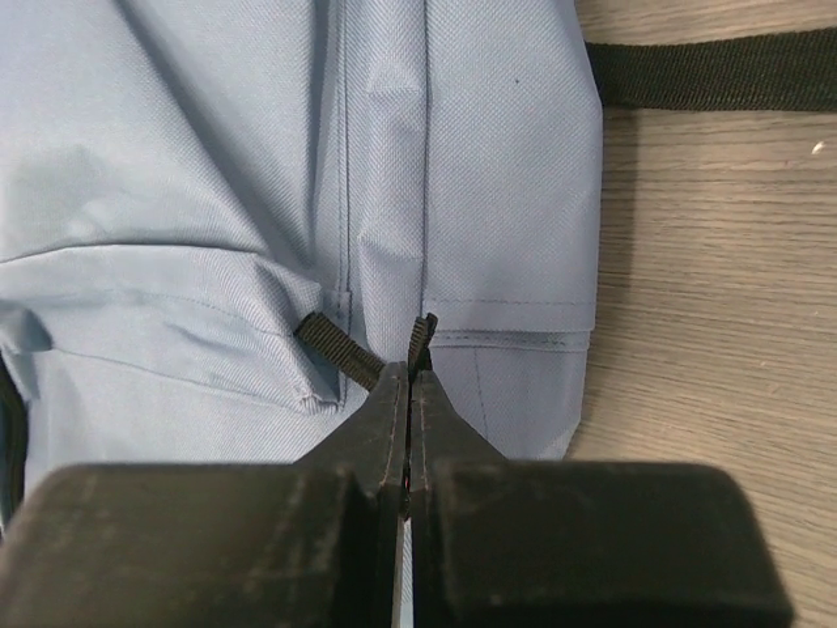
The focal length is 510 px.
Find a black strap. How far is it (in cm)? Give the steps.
Location: (765, 72)
Edge pixels: (712, 42), (712, 109)
Apparent size = 109 - 42 = 67 px
True size ≈ 2.1 cm
Distance from the camera = focal length · true size / apparent size = 510 · 2.1 / 67 = 16.0 cm
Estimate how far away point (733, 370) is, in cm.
18.2
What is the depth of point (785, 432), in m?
0.176
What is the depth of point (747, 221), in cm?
17.5
